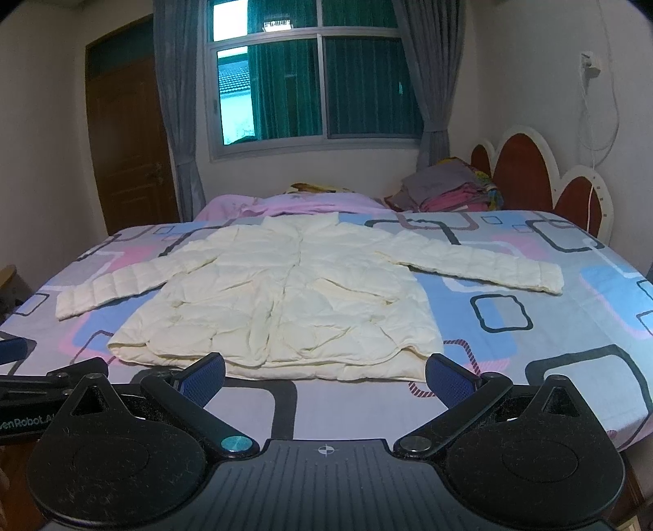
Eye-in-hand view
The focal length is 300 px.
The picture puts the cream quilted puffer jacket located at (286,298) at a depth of 0.49 meters.
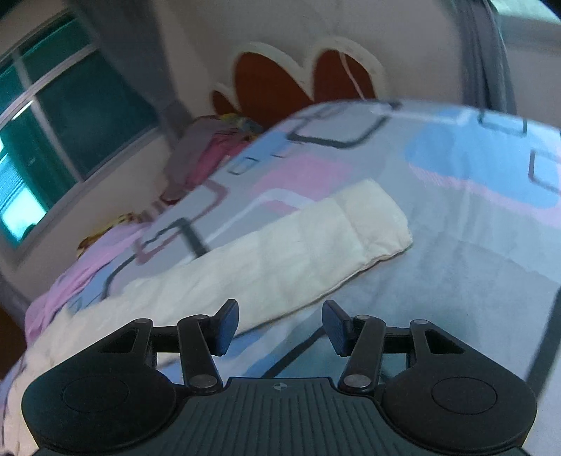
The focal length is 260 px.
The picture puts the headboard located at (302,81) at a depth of 0.98 meters.
